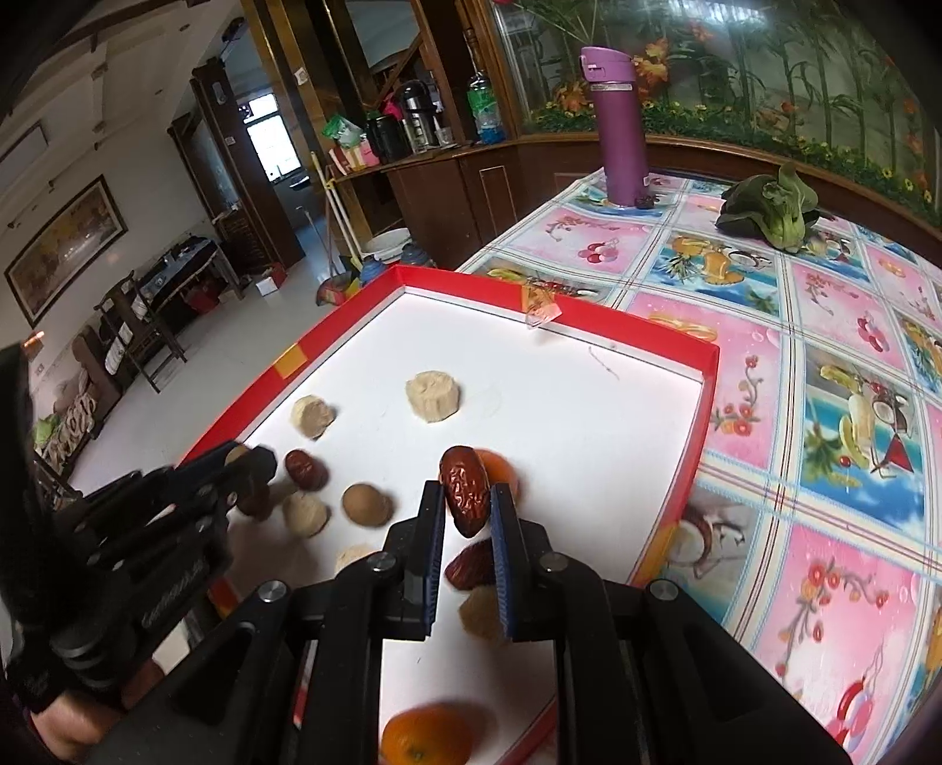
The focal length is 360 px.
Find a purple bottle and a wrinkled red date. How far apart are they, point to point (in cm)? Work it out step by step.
Purple bottle: pixel (633, 158), depth ~ 33.4 cm
Wrinkled red date: pixel (463, 474), depth ~ 11.8 cm
Gap in the image plane ~ 37.4 cm
Depth gap = 33.4 - 11.8 = 21.6 cm
Straight-line distance = sqrt(gap in the image plane**2 + depth gap**2) = sqrt(37.4**2 + 21.6**2) = 43.2 cm
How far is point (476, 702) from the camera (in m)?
0.102
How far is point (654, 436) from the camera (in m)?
0.163
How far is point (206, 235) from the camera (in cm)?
330.0
